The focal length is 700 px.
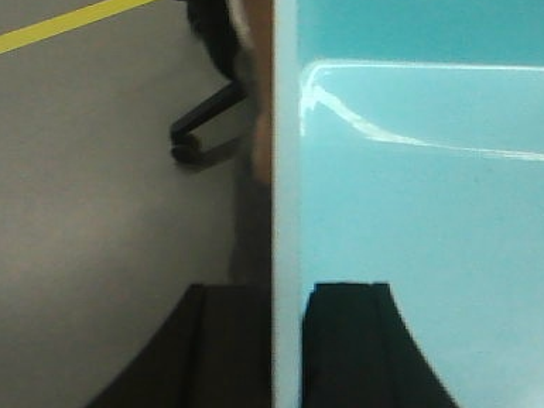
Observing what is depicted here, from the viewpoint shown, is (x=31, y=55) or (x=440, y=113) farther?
(x=31, y=55)

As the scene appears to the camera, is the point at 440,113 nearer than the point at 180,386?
No

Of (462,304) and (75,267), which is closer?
(462,304)

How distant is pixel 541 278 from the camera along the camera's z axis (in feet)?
0.695

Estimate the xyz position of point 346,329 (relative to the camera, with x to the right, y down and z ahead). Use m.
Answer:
(0.010, 0.017, 0.098)

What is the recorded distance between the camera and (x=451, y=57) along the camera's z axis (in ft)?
0.770

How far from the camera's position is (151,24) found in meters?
1.627

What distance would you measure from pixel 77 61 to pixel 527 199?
4.781 feet

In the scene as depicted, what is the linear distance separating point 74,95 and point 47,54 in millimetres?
134

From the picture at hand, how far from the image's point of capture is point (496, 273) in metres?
0.213

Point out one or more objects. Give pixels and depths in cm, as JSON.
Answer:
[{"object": "blue bin", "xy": [517, 218], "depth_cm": 21.6}]

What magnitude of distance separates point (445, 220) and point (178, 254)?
3.727 feet

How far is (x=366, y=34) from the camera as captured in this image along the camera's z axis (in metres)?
0.230

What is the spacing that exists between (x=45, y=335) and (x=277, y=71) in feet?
3.980

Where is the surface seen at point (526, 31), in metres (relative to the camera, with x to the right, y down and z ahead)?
(0.085, -0.057, 0.226)

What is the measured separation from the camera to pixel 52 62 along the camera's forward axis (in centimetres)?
153.4

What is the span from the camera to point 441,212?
0.219 metres

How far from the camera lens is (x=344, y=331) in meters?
0.098
